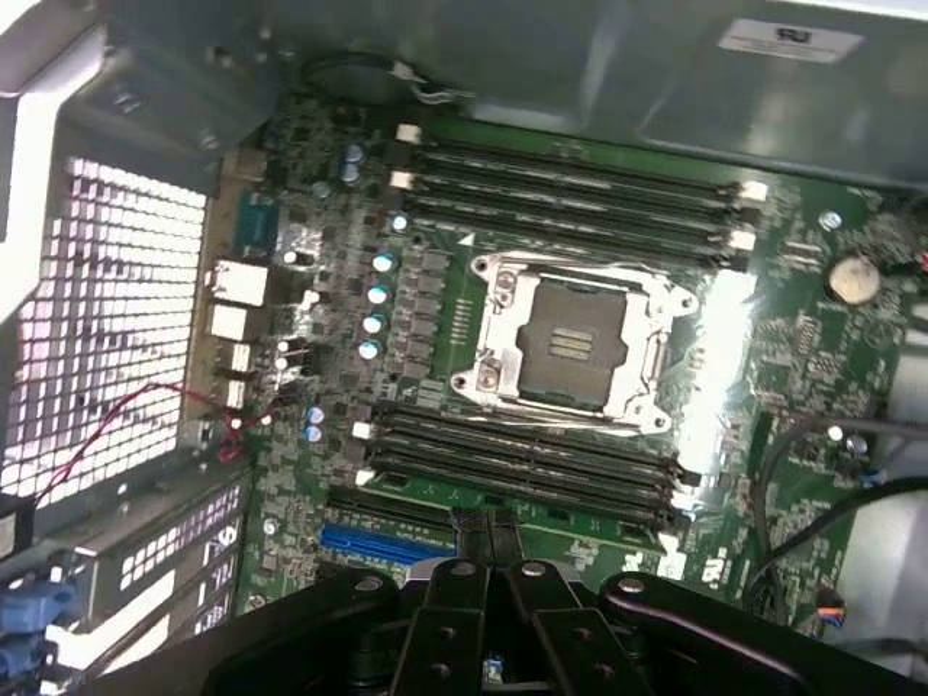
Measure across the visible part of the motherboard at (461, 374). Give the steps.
Physical span ≈ 26.9 cm
Opposite edges: (221, 346), (800, 415)
Span in the image = √((800 − 221)² + (415 − 346)²) = 583 px
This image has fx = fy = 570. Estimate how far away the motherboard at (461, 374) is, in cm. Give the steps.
Depth = focal length × physical span / span in the image = 570 × 26.9 / 583 = 26.3 cm
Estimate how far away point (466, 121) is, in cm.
26.0
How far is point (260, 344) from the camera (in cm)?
28.0
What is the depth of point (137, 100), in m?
0.163
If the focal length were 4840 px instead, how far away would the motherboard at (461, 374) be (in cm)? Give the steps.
Depth = focal length × physical span / span in the image = 4840 × 26.9 / 583 = 223.3 cm
